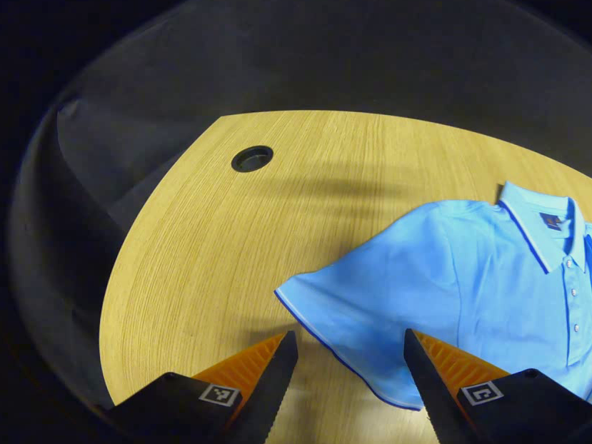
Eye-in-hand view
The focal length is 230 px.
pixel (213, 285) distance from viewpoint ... 17.4 cm
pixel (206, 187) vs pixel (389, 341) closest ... pixel (389, 341)
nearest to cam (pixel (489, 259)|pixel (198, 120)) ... pixel (489, 259)
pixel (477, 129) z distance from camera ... 24.7 cm
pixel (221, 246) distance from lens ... 19.5 cm
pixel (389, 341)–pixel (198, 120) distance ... 43.0 cm
